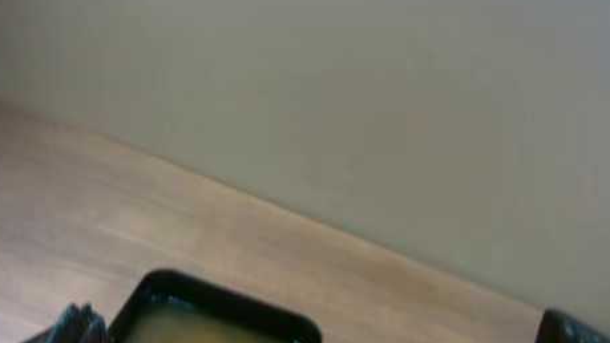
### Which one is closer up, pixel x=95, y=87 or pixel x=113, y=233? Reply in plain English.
Pixel x=113, y=233 is closer.

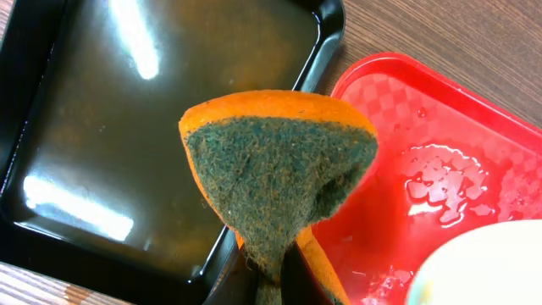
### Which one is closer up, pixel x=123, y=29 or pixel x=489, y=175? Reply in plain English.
Pixel x=123, y=29 is closer.

